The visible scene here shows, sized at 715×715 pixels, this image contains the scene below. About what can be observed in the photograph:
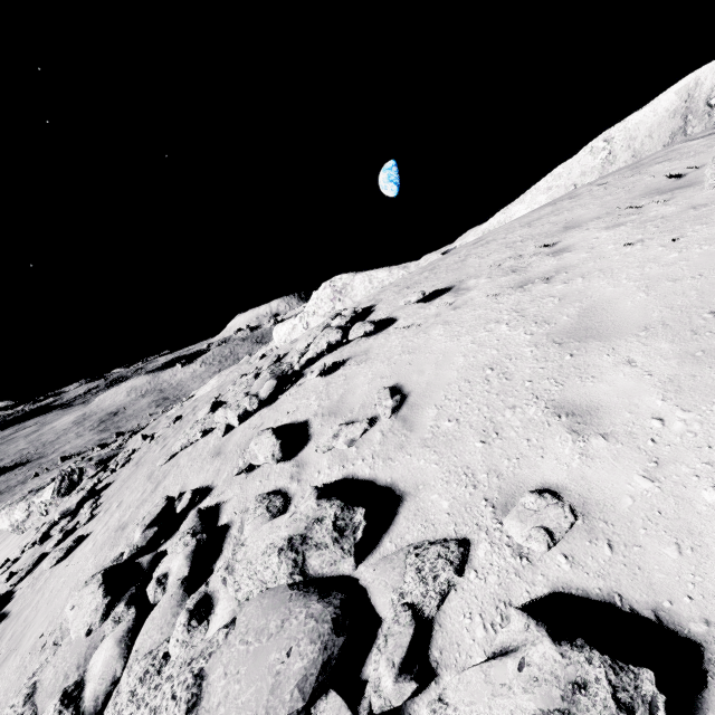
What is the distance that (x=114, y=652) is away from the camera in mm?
4559

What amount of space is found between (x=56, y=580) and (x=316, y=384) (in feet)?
26.2

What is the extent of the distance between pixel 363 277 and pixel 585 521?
1583 cm

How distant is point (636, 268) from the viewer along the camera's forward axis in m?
4.64

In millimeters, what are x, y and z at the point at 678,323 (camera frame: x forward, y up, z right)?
(3629, 346, 3260)

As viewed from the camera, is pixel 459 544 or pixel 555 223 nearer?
pixel 459 544

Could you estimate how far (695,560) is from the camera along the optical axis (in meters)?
2.31

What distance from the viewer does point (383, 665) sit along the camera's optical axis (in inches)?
109

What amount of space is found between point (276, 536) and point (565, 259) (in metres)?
6.22

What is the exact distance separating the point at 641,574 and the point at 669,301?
2.95 m

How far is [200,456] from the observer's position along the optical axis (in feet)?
31.3

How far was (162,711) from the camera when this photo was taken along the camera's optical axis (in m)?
3.27

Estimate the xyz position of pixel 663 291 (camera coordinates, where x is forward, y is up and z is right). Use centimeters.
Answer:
(404, 75, 346)

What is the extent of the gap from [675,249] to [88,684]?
913cm

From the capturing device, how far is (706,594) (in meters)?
2.17

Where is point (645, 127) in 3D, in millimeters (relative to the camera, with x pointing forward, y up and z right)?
(11008, 7069, 8858)

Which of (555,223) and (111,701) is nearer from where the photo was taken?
(111,701)

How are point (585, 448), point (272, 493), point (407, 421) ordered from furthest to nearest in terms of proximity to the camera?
point (272, 493) > point (407, 421) > point (585, 448)

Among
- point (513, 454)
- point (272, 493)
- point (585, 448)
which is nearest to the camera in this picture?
point (585, 448)

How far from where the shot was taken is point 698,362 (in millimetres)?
3221

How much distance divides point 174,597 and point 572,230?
9.15 meters

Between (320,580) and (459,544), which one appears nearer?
(459,544)

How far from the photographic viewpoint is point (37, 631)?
7.14 metres
